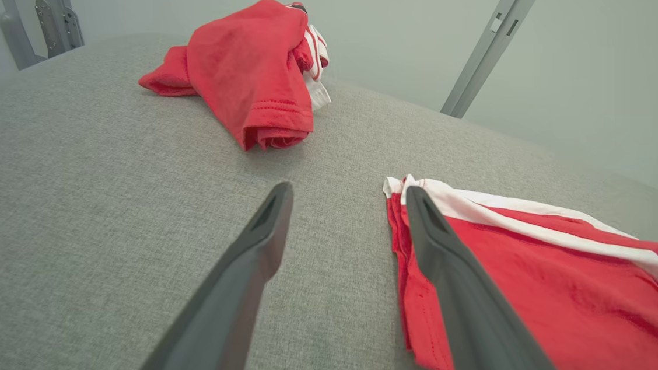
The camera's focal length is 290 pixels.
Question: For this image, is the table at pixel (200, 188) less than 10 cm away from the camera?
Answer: no

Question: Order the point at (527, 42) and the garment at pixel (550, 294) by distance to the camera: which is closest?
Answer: the garment at pixel (550, 294)

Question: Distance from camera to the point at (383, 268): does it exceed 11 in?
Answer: no

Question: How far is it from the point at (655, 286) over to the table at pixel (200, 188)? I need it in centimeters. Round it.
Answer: 37 cm

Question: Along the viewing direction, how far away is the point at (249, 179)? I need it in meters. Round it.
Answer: 0.21 m

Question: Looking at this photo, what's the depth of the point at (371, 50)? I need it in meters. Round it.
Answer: 0.58 m

